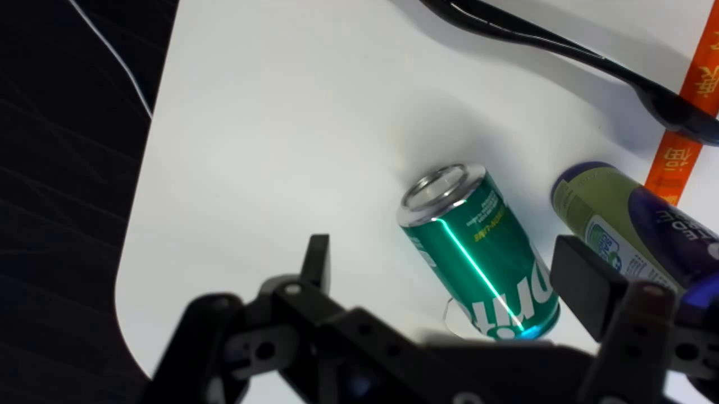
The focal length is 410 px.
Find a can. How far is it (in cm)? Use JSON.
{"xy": [477, 253], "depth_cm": 23.9}
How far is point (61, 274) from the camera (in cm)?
115.5
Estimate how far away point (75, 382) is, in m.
1.34
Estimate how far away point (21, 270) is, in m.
1.15
